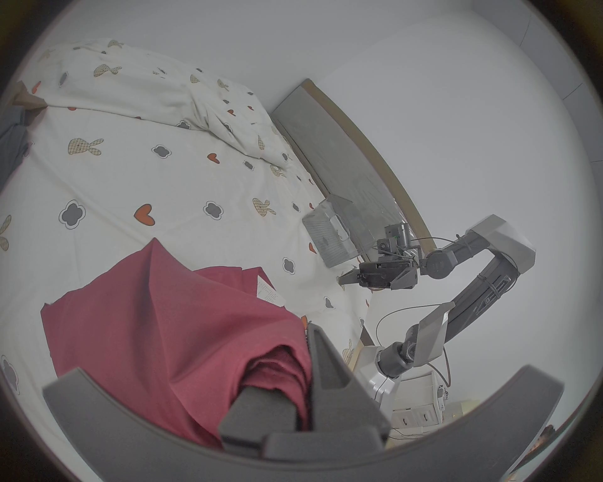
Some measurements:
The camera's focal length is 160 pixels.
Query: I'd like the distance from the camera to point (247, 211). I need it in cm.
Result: 40.8 cm
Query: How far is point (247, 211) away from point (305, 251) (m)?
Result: 0.217 m
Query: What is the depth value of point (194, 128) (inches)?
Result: 14.9 in
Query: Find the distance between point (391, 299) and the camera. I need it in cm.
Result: 106.0 cm
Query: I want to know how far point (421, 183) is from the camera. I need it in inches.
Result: 33.4 in
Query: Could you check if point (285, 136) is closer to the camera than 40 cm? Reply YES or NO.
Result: NO
